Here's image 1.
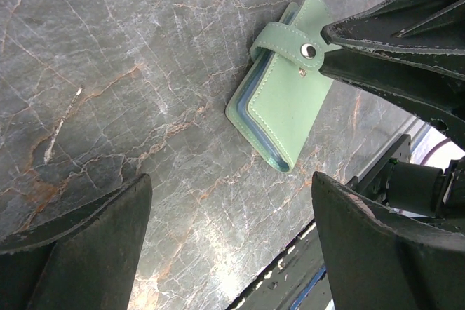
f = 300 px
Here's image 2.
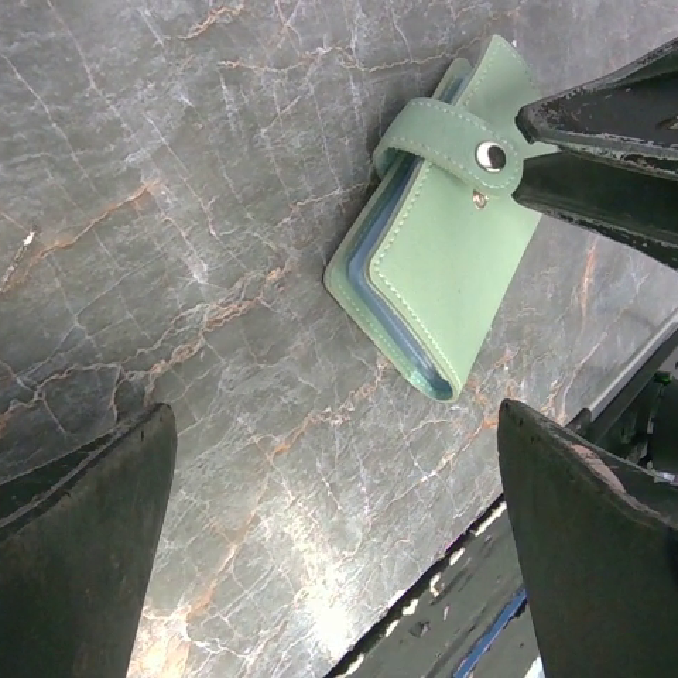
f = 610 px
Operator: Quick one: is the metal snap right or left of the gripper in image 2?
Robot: right
